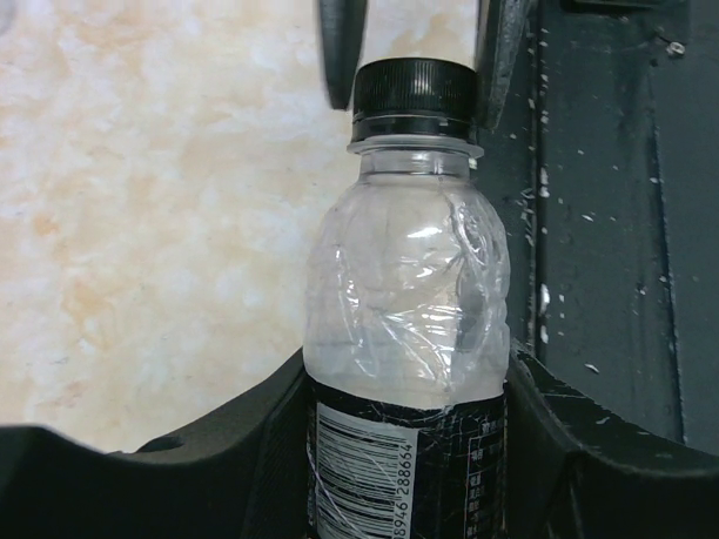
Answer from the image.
Q: Checking: how far is the bottle at (409, 270) from the black cap at (416, 93), in cm? No need to be exact.
A: 4
Q: check: width of the black cap at (416, 93) < 3 cm?
A: yes
Q: I'd like the real length of the black cap at (416, 93), please. Answer in cm. No need to be exact.
A: 3
Q: distance from camera to the bottle at (409, 270), in cm? No need to be exact.
A: 10
